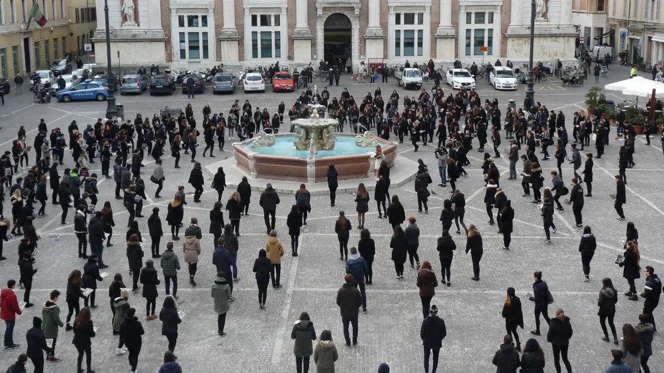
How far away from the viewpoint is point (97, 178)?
92.5 feet

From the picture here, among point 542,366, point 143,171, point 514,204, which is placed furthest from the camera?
point 143,171

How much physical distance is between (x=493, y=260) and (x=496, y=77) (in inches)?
1325

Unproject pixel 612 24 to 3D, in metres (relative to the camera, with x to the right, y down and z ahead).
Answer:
(24.33, -14.06, 73.50)

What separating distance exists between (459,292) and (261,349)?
15.2 feet

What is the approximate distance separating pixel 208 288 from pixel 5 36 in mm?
45172

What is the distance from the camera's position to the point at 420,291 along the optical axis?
1519cm

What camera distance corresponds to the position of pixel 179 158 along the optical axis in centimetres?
3066

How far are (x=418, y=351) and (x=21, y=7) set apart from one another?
54.1 meters

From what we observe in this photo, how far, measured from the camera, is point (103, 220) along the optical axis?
1919 centimetres

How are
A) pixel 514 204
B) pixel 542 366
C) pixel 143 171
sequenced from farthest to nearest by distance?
pixel 143 171 > pixel 514 204 > pixel 542 366

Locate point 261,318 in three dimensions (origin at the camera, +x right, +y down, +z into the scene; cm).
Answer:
(-132, 246, 1577)

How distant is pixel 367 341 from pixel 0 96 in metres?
39.3

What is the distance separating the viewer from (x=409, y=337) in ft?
48.8

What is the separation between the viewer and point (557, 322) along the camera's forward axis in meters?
12.9

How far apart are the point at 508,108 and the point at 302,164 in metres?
12.2

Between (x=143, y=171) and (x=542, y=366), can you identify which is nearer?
(x=542, y=366)

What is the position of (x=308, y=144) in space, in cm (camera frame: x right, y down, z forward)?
(-84, -147, 2953)

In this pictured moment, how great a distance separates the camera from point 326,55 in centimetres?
6141

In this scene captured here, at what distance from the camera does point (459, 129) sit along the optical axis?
3559cm

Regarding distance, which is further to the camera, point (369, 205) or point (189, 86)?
point (189, 86)

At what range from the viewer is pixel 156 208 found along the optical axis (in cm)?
1847
